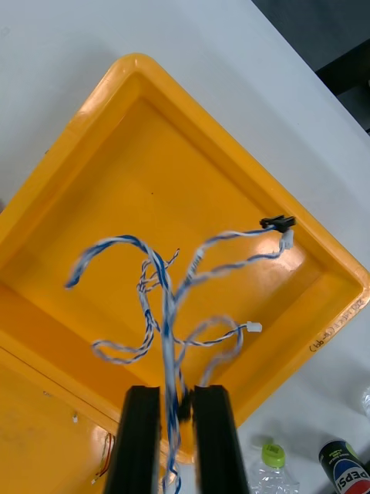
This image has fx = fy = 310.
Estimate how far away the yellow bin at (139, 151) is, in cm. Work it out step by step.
Actual size ≈ 31.6 cm
Edge pixels: (43, 385), (259, 164)
Apparent size = √((259 - 43)² + (385 - 164)²) = 309 px
Depth = focal length · actual size / apparent size = 310 · 31.6 / 309 = 31.7 cm
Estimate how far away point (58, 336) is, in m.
0.357
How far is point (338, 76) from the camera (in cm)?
36.1
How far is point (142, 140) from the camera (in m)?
0.333
